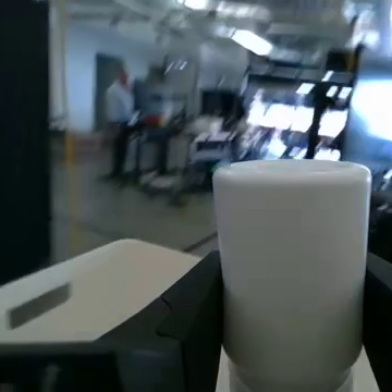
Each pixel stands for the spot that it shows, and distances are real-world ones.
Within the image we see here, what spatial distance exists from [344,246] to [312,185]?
0.057ft

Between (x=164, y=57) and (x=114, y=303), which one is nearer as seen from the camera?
(x=114, y=303)

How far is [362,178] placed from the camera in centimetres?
7.7

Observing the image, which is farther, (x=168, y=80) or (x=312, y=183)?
(x=168, y=80)

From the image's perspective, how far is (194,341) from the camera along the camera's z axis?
68mm

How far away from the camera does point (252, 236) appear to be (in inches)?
3.10

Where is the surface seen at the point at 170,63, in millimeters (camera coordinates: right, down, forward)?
(-287, -1561, 4273)

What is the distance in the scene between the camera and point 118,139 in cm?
401.8

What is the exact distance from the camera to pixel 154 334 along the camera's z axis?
0.062 meters

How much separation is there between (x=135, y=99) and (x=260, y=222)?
421.6cm

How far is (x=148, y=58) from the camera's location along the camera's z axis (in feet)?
13.799

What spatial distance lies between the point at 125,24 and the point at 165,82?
76.3cm

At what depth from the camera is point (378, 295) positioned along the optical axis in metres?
0.077

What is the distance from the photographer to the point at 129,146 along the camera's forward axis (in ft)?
13.334

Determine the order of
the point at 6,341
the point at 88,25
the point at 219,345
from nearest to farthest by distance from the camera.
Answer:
the point at 219,345 < the point at 6,341 < the point at 88,25

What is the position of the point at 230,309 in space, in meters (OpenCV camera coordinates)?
(0.009, 0.029, 0.088)
